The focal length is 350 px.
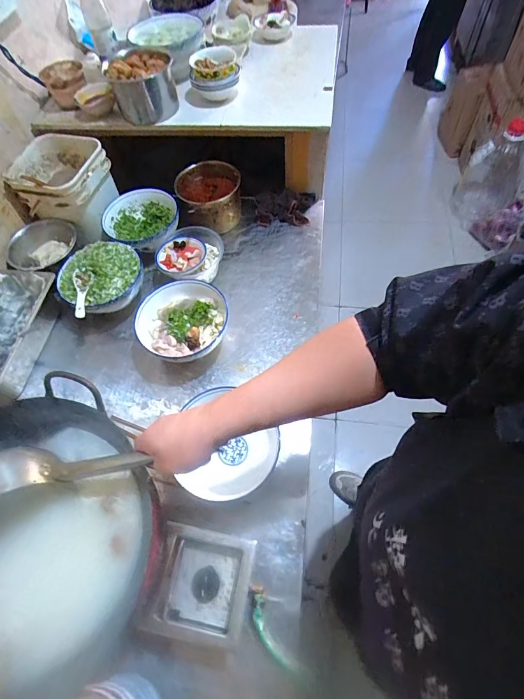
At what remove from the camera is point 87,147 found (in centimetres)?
96.9

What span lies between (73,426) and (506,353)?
0.578 m

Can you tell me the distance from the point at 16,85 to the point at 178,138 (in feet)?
1.382

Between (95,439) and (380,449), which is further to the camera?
(380,449)

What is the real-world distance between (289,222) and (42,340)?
702mm

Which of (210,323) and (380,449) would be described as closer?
(210,323)

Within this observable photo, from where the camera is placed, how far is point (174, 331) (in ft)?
2.493

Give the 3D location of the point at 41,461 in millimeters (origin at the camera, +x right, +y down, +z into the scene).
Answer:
(-307, 155, 493)

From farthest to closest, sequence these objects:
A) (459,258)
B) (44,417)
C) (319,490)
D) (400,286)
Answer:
(459,258) → (319,490) → (44,417) → (400,286)

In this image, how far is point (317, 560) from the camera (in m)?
1.262

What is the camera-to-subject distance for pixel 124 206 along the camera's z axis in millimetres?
986

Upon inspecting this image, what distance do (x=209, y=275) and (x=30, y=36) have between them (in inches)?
31.24

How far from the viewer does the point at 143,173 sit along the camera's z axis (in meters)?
1.153

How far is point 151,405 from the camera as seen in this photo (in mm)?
774

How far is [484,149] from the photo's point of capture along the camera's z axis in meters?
1.841

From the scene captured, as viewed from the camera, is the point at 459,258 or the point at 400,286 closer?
the point at 400,286

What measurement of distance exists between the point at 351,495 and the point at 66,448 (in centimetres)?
105.8

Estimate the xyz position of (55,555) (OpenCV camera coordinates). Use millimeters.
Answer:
(-282, 280, 483)

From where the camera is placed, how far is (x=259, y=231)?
1.014m

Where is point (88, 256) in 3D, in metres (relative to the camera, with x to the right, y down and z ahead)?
(-0.416, -0.224, 0.851)

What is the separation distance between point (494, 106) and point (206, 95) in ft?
5.426

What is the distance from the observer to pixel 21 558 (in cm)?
47.8

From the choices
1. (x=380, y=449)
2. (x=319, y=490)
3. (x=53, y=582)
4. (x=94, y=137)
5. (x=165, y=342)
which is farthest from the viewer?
(x=380, y=449)
